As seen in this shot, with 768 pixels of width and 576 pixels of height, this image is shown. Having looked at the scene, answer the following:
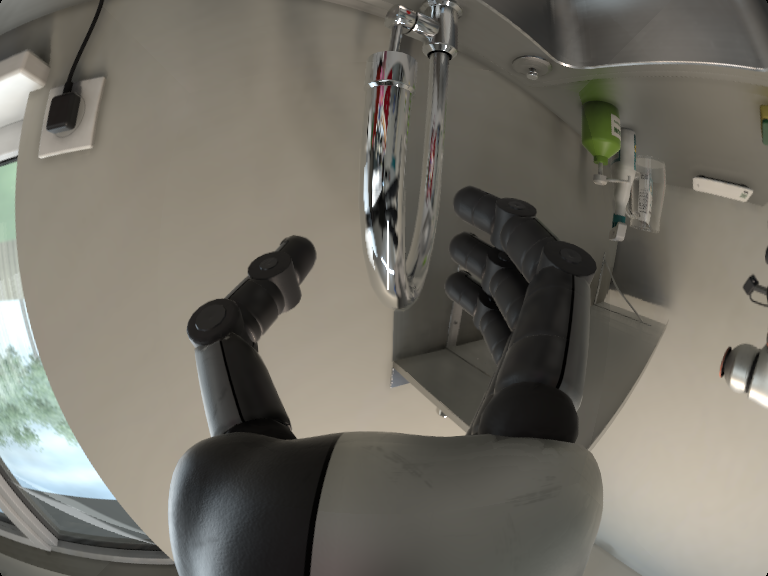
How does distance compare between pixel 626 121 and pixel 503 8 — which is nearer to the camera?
pixel 503 8

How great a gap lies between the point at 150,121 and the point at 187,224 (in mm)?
127

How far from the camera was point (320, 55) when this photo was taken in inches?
10.29

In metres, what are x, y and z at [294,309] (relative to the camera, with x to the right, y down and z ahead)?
(-0.109, 0.026, 0.341)

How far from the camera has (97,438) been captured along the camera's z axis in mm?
225

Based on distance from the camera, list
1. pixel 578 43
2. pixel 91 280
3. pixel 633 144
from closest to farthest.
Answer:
1. pixel 91 280
2. pixel 578 43
3. pixel 633 144

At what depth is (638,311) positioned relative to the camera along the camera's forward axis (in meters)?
0.822

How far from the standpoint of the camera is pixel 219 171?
254 millimetres

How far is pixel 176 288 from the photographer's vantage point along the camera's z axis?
0.860ft

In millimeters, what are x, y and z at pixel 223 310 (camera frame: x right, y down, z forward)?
(-55, 8, 89)

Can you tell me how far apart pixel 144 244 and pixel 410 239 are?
33.7 cm

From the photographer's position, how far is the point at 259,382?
7.2 centimetres

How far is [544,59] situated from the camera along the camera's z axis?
0.295 metres

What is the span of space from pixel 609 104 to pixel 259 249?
64.9 centimetres

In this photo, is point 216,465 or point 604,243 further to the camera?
point 604,243

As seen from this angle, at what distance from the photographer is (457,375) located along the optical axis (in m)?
0.406

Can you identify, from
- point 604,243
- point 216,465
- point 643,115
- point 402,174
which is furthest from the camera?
point 604,243

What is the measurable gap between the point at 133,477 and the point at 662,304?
5.069 ft

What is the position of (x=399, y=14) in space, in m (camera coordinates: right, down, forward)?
(0.016, -0.290, 0.207)

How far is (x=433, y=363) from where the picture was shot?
43.8 centimetres

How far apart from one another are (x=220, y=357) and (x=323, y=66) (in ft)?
1.135

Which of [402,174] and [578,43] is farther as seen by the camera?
[578,43]

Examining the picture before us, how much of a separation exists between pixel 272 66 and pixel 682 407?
4.939 ft
